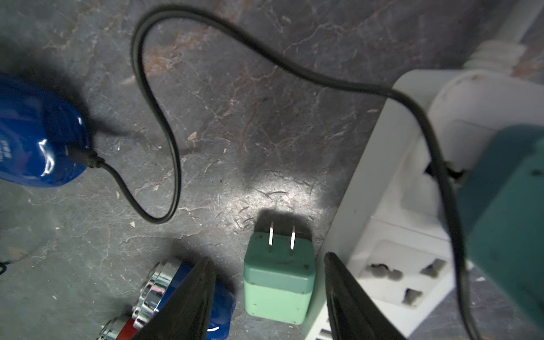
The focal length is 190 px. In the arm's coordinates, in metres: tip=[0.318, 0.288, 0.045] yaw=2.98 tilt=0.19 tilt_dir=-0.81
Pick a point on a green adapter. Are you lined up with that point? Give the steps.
Green adapter: pixel (278, 261)
Spot straight below the gripper: (276, 225)
Error right in the picture: about 0.003 m
Error up in the picture: about -0.007 m
Picture right, in the arm's axes = (cos(yaw), sin(yaw)) = (cos(2.98), sin(2.98)) = (-0.987, 0.161)
Picture up, in the arm's axes = (-sin(yaw), cos(yaw)) = (-0.161, -0.987)
Move = error right * picture right + error up * picture up = 0.003 * (-0.987, 0.161) + (-0.007) * (-0.161, -0.987) = (-0.002, 0.007) m
Target = tip + move = (0.318, 0.288) + (-0.002, 0.007) = (0.316, 0.295) m
Length of the move = sqrt((-0.002)^2 + 0.007^2) = 0.007 m
Lined up (within 0.02 m)? 0.007 < 0.02, so yes
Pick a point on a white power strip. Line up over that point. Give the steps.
White power strip: pixel (388, 237)
Spot straight below the gripper: (276, 225)
Error right in the picture: about 0.052 m
Error up in the picture: about 0.025 m, after correcting for the viewing angle (in raw pixels, the point is below the landing spot)
Picture right, in the arm's axes = (cos(yaw), sin(yaw)) = (cos(2.98), sin(2.98)) = (-0.987, 0.161)
Picture up, in the arm's axes = (-sin(yaw), cos(yaw)) = (-0.161, -0.987)
Move = error right * picture right + error up * picture up = 0.052 * (-0.987, 0.161) + 0.025 * (-0.161, -0.987) = (-0.055, -0.016) m
Target = tip + move = (0.318, 0.288) + (-0.055, -0.016) = (0.263, 0.272) m
Length of the move = sqrt((-0.055)^2 + (-0.016)^2) = 0.057 m
Lined up to begin with (within 0.02 m)? 0.057 >= 0.02, so no
